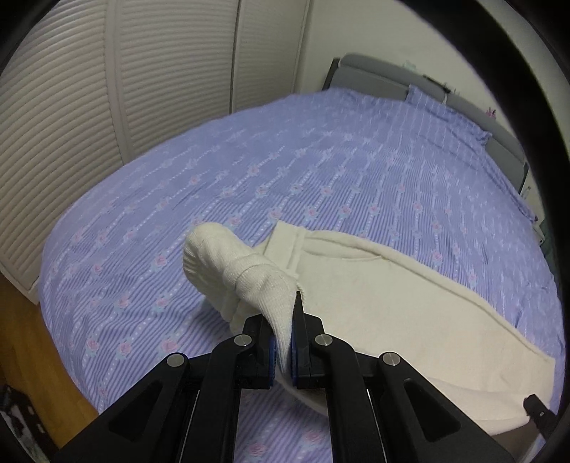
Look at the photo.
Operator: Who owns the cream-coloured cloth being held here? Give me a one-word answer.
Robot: Unknown
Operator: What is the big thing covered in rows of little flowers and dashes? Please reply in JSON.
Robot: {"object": "bed"}
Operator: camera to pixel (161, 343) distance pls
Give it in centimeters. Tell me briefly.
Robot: The distance between the lens and pixel (161, 343) is 20.4cm.
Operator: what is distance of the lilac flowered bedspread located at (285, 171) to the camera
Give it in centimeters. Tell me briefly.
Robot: The lilac flowered bedspread located at (285, 171) sits 42.9cm from the camera.
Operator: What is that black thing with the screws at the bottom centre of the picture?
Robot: It looks like the gripper of the robot or hand-held device carrying the camera.
